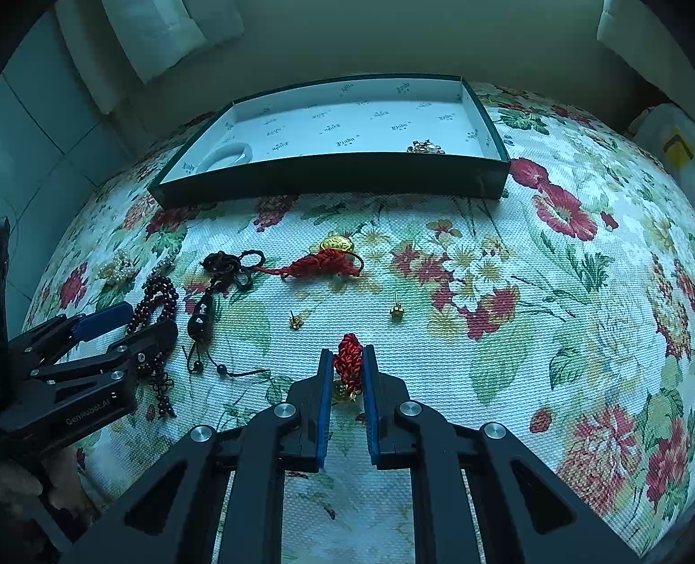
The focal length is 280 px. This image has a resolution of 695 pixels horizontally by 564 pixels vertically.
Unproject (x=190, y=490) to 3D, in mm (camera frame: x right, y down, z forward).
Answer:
(-35, 46, 40)

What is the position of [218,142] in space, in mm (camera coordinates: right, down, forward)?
(-180, -197, 318)

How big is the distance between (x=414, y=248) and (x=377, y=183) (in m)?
0.061

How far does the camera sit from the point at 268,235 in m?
0.194

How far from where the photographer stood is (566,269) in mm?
138

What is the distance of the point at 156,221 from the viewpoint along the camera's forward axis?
0.246 metres

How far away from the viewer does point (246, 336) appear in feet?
0.500

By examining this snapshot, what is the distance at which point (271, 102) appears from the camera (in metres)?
0.326

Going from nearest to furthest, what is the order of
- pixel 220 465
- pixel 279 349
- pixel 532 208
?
pixel 220 465 < pixel 279 349 < pixel 532 208

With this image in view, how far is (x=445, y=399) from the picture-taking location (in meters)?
0.116

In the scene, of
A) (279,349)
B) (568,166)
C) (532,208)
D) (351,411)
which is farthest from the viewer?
(568,166)

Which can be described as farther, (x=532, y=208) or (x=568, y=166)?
(x=568, y=166)

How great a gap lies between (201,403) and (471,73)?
0.672 m

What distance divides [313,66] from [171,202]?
44.5 cm

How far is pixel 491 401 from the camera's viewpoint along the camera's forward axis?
11.1cm

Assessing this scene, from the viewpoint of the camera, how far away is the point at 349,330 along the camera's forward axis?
145 millimetres

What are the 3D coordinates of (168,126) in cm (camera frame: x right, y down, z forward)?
(-50.7, -44.8, 56.2)

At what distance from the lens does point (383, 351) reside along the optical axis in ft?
0.443

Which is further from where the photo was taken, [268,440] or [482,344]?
[482,344]

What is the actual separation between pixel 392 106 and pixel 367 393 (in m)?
0.324

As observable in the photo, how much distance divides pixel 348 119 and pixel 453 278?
23.2cm

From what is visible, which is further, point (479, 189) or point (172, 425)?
point (479, 189)

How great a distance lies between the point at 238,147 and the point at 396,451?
0.321 metres
